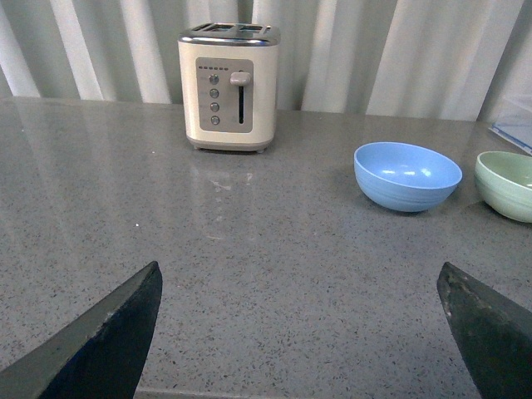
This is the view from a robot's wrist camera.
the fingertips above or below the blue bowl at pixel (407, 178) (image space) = Below.
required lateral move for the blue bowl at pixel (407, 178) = Right.
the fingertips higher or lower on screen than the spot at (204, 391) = Higher.
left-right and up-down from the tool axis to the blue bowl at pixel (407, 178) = 19.5 cm right, 13.5 cm down.
